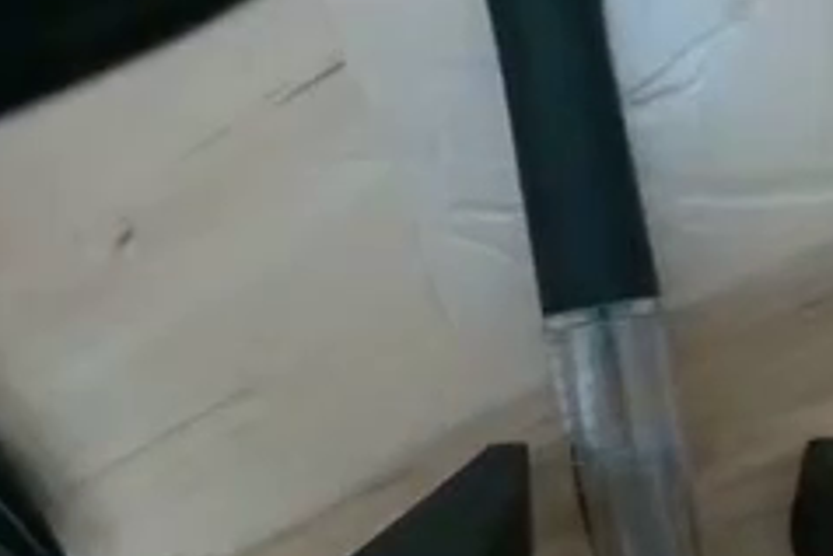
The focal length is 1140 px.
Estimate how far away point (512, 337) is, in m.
0.110
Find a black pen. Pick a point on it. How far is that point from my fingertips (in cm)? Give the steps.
Where the fingertips would meet: pixel (683, 496), depth ≈ 11.0 cm
Black pen: pixel (582, 215), depth ≈ 10.3 cm
Forward = object depth - fingertip depth = 10.3 - 11.0 = -0.7 cm
Right of the fingertips ≈ -1.0 cm
Down from the fingertips ≈ -2.7 cm
Distance = √(forward² + right² + down²) = √((-0.7)² + (-1.0)² + (-2.7)²) = 3.0 cm
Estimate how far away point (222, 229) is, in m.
0.113
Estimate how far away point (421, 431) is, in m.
0.111
